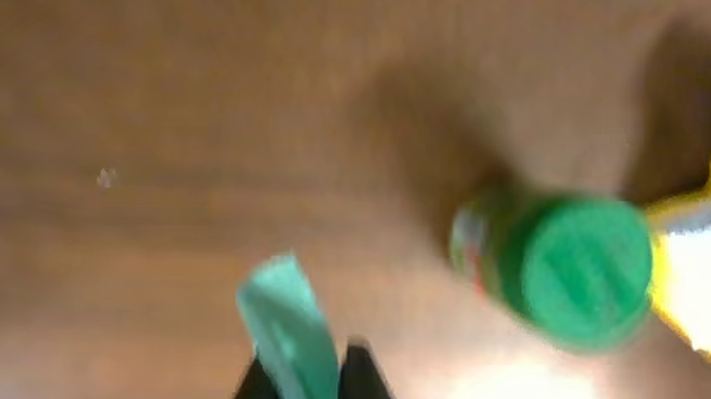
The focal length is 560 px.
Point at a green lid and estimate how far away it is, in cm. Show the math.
Position in the image: (577, 251)
Edges: (503, 274), (650, 274)
Apparent size = 650 - 503 = 147 px
Actual size: about 6.3 cm
Depth = focal length * actual size / apparent size = 560 * 6.3 / 147 = 24.0 cm
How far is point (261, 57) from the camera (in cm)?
27.9
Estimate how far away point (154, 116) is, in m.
0.273
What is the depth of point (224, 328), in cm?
29.0
